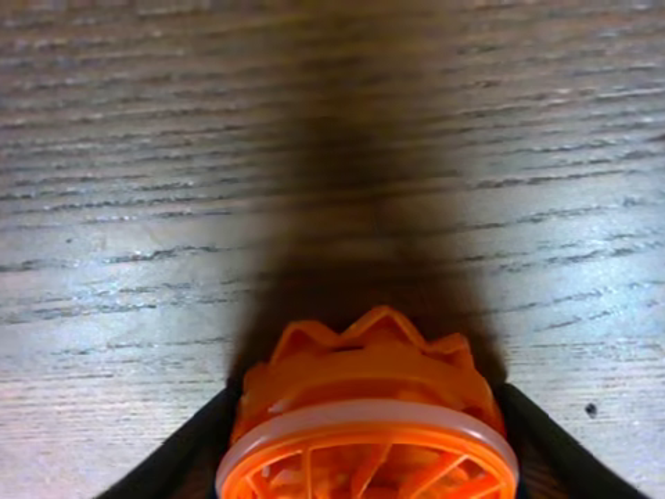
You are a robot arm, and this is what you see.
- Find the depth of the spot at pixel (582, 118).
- 0.061 metres
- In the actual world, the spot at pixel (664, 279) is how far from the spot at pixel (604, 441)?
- 0.053 metres
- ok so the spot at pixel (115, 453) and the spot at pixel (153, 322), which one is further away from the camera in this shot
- the spot at pixel (115, 453)
